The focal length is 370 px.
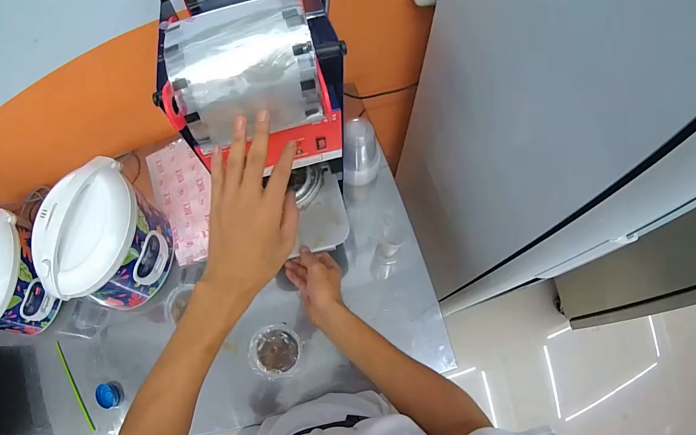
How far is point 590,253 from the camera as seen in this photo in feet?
1.452

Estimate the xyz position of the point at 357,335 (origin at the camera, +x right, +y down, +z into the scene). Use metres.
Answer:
(0.014, 0.157, 0.483)

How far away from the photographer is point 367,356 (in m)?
0.461

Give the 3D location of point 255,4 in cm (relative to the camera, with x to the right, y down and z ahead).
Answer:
(-8.5, -21.1, 31.4)

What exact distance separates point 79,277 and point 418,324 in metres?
0.624

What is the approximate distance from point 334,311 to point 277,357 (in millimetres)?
160

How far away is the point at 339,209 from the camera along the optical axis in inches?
24.63

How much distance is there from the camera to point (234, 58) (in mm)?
308

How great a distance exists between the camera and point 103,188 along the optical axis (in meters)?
0.540

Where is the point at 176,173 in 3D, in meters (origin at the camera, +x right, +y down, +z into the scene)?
(-0.389, -0.110, 0.789)

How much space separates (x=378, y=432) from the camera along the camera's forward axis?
346 mm

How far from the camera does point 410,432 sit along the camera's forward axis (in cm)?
37.3

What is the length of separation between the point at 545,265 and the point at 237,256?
1.606ft

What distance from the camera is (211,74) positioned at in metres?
0.310

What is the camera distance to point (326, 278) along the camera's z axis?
0.530 m
